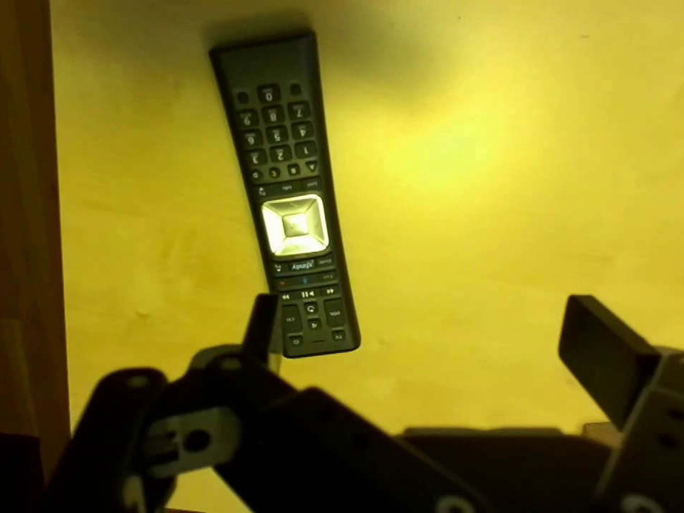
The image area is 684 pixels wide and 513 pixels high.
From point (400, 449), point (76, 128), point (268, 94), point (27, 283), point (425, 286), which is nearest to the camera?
point (400, 449)

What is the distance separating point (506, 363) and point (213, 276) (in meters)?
0.209

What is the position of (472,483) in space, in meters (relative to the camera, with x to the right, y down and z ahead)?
(0.020, 0.035, 0.081)

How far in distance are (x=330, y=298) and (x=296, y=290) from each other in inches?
0.83

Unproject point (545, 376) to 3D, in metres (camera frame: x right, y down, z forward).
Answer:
(0.142, 0.084, 0.374)

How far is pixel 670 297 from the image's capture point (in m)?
0.345

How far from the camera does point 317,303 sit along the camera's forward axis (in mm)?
312

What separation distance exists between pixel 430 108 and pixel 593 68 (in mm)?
84

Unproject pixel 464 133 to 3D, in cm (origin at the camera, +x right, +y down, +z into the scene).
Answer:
(6.7, -6.7, 29.1)

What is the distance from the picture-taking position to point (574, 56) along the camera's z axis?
0.898ft

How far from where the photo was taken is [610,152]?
0.299 metres

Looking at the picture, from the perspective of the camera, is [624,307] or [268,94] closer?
[268,94]

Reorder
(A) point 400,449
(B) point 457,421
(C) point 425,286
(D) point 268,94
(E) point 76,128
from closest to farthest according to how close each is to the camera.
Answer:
(A) point 400,449
(D) point 268,94
(E) point 76,128
(C) point 425,286
(B) point 457,421

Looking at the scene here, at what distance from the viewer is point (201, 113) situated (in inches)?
11.06

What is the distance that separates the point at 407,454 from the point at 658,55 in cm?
28.0

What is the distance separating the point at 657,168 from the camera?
30.5 centimetres

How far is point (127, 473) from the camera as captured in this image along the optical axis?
82 millimetres

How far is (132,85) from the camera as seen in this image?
0.273 m

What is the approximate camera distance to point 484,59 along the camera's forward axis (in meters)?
0.273

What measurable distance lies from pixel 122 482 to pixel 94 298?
28.3cm

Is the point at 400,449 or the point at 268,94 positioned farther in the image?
the point at 268,94

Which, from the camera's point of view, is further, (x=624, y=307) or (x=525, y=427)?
(x=525, y=427)

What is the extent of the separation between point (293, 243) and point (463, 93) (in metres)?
0.121
